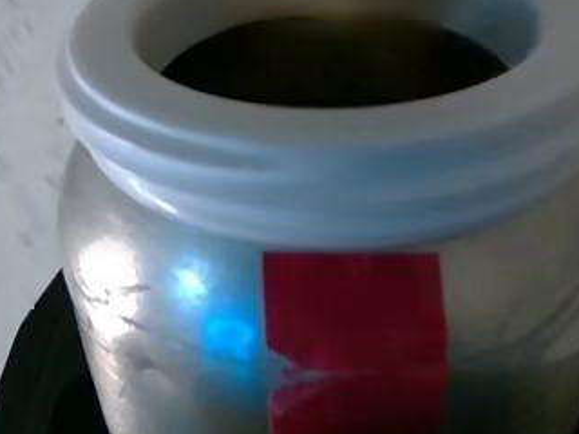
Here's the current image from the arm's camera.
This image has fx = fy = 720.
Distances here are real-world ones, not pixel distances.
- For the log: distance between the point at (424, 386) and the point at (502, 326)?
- I'd say 1.0 centimetres.
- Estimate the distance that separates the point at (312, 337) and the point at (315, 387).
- Straight line: 0.5 centimetres.
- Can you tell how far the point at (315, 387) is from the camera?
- Maybe 6.4 centimetres.
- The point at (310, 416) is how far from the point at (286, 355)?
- roughly 0.7 centimetres
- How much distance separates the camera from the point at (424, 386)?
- It's roughly 6.5 centimetres from the lens.
